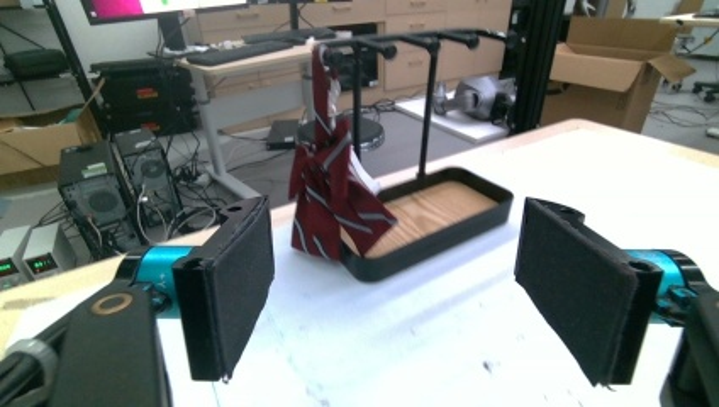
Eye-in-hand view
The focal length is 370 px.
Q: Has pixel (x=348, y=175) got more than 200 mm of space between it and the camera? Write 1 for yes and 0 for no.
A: 1
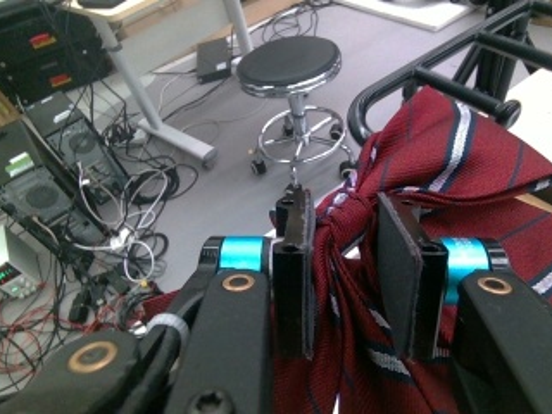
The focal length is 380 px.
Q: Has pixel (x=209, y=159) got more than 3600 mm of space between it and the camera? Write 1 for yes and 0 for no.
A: 0
